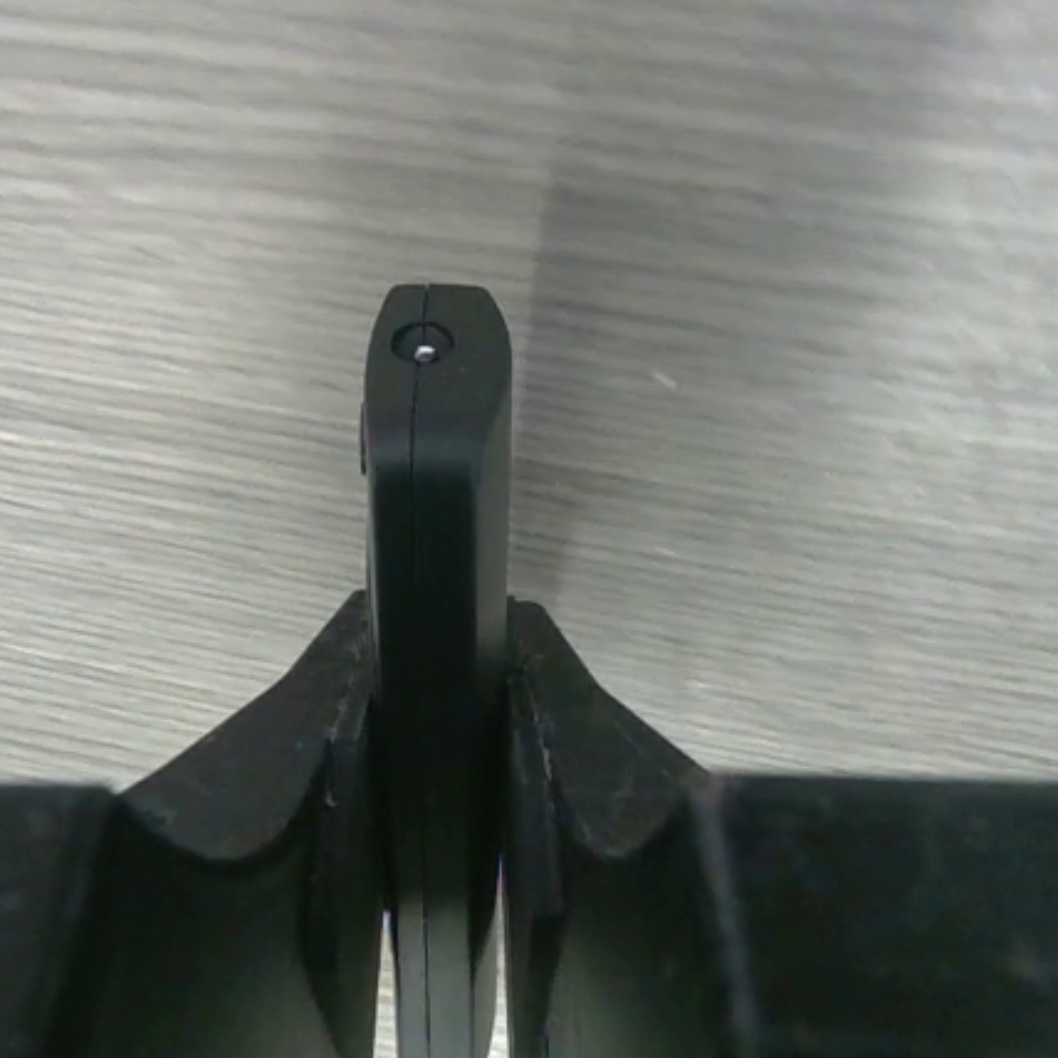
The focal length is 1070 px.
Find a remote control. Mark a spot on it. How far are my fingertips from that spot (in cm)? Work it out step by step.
Where the fingertips would meet: at (434, 626), depth: about 14.9 cm
Remote control: at (438, 468), depth: about 8.5 cm
Forward = object depth - fingertip depth = 8.5 - 14.9 = -6.4 cm
Right of the fingertips: about 0.2 cm
Down from the fingertips: about -2.0 cm
Total distance = sqrt(forward^2 + right^2 + down^2) = sqrt((-6.4)^2 + 0.2^2 + (-2.0)^2) = 6.7 cm
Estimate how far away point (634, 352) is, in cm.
14.4
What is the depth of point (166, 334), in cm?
15.3
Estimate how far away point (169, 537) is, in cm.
16.7
